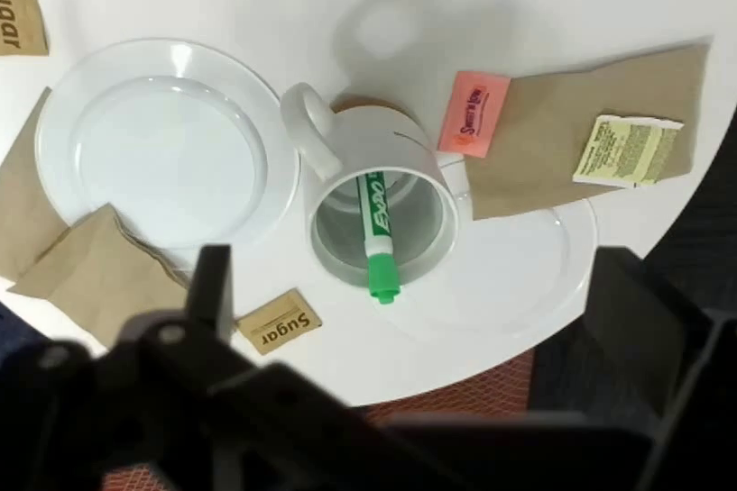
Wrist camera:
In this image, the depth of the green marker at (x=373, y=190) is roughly 41.4 cm.
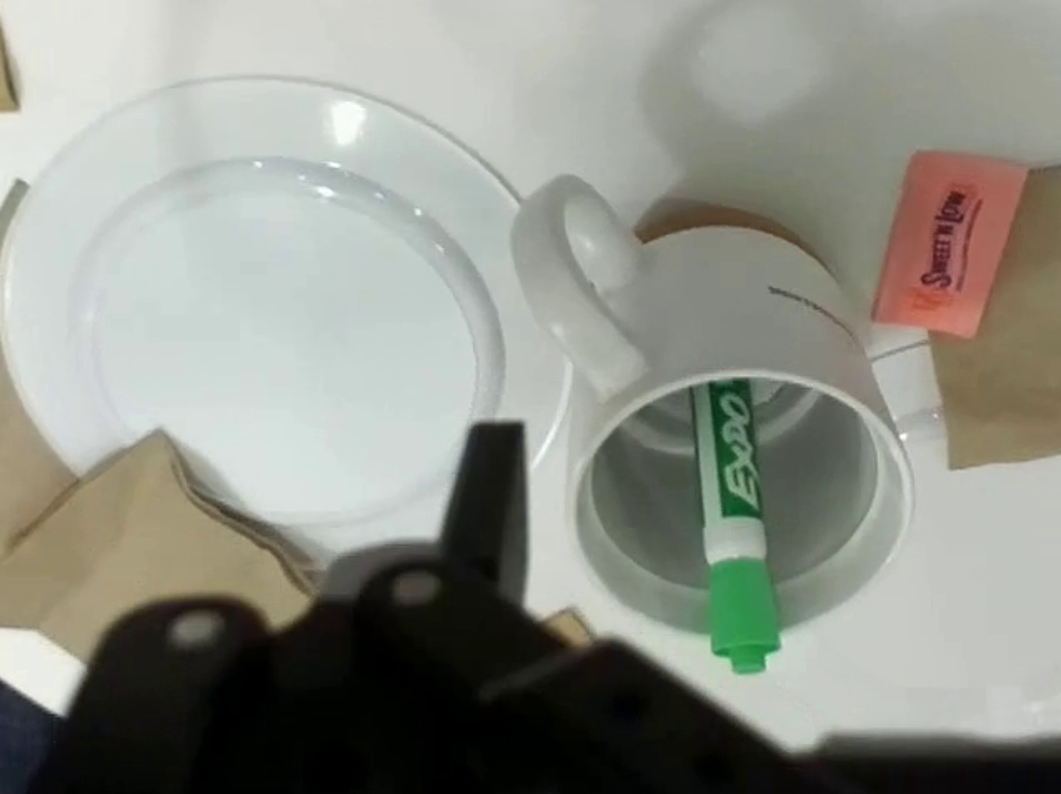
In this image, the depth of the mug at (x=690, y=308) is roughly 31.7 cm.
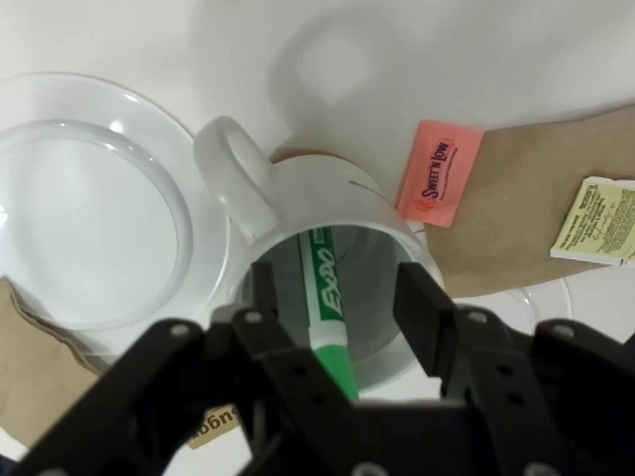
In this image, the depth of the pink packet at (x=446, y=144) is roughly 27.9 cm.
